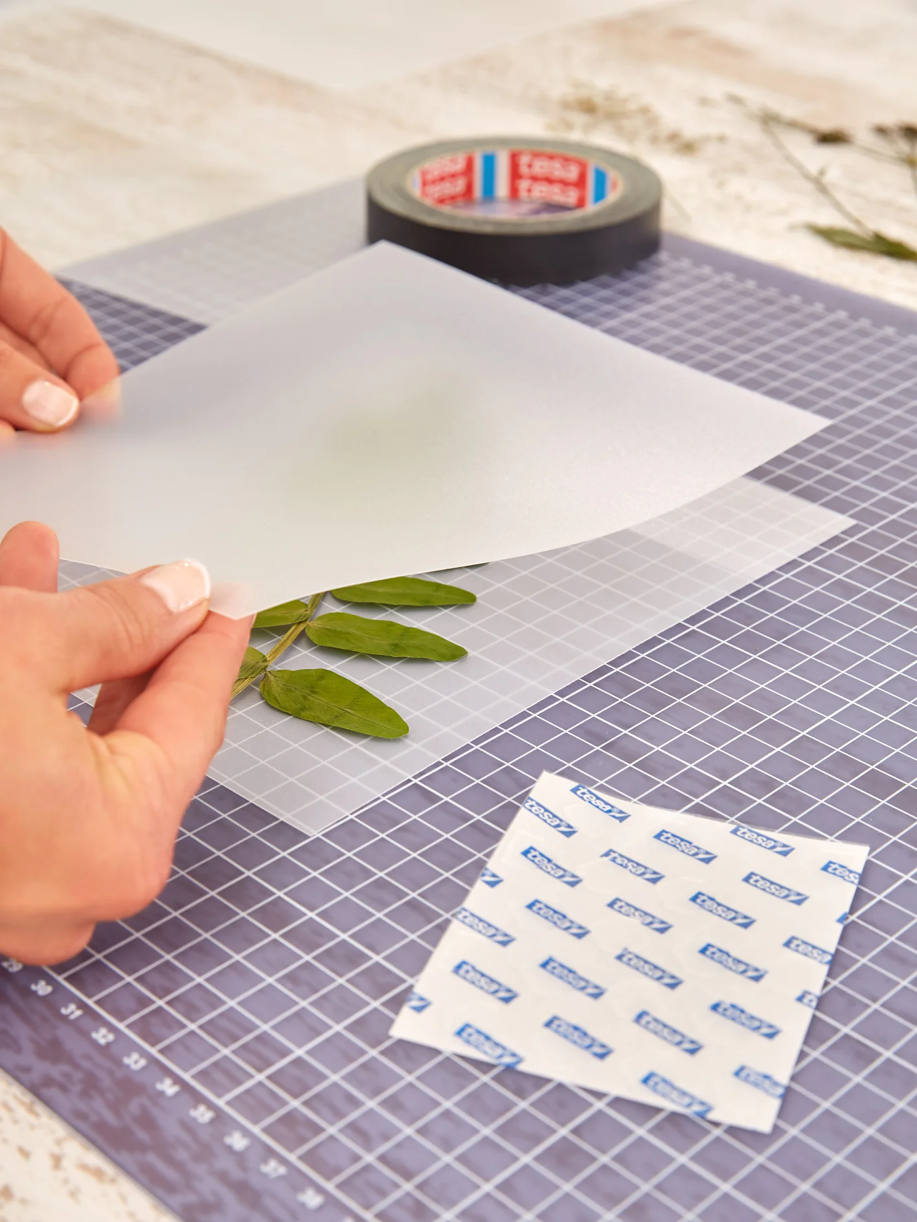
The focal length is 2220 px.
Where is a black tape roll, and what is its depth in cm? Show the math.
Pixel: (516, 207)
Opposite edges: (367, 197), (658, 217)
Span in pixels = sqrt((658 - 367)**2 + (217 - 197)**2) = 292 px
Actual span ~ 9.9 cm
Depth = focal length * actual span / span in pixels = 2220 * 9.9 / 292 = 75.3 cm
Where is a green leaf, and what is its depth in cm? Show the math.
Pixel: (381, 638)
Opposite edges: (305, 626), (467, 652)
Span in pixels = sqrt((467 - 305)**2 + (652 - 626)**2) = 164 px
Actual span ~ 3.9 cm
Depth = focal length * actual span / span in pixels = 2220 * 3.9 / 164 = 52.8 cm
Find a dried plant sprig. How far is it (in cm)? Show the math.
Pixel: (350, 638)
Opposite edges: (232, 694), (472, 597)
Span in pixels = sqrt((472 - 232)**2 + (694 - 597)**2) = 259 px
Actual span ~ 6.1 cm
Depth = focal length * actual span / span in pixels = 2220 * 6.1 / 259 = 52.3 cm
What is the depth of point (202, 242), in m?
0.78
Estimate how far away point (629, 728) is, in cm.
50.5
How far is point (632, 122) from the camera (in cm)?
90.6
